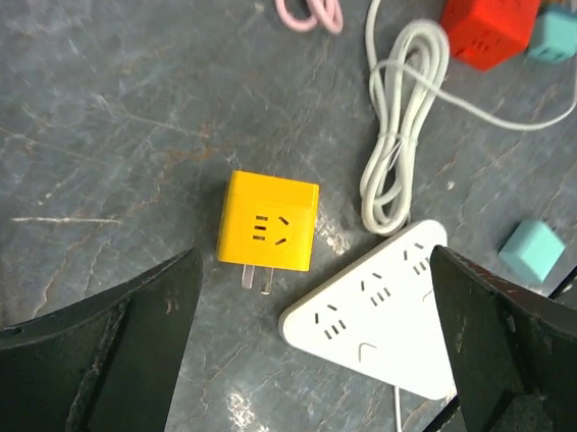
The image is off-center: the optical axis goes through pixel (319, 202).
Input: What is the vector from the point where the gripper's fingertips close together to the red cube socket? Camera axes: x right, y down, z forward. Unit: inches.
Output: (5.6, -7.1, 6.7)
